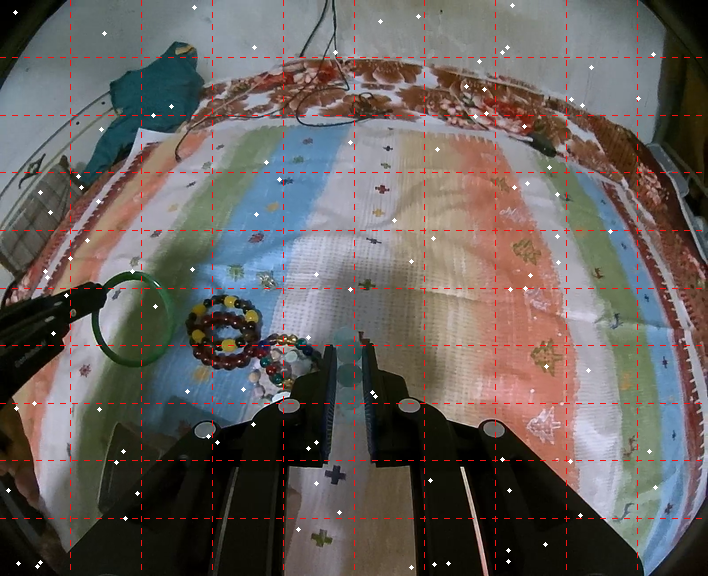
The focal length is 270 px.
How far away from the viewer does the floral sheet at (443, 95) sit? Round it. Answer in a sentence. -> The camera is 54 centimeters from the floral sheet at (443, 95).
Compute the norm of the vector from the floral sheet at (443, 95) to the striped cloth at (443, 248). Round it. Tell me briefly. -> Roughly 53 centimeters.
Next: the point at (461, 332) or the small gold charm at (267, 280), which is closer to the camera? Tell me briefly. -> The point at (461, 332), it seems.
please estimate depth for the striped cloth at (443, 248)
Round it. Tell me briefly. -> Maybe 29 centimeters.
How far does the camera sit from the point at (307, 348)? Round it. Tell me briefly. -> 23 centimeters, roughly.
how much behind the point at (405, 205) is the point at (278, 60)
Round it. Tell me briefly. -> By about 30 centimeters.
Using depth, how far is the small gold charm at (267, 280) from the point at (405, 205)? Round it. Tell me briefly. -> Around 19 centimeters.
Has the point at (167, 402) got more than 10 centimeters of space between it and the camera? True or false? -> True
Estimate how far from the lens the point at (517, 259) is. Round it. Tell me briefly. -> About 28 centimeters from the camera.
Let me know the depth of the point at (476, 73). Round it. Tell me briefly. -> 56 centimeters from the camera.
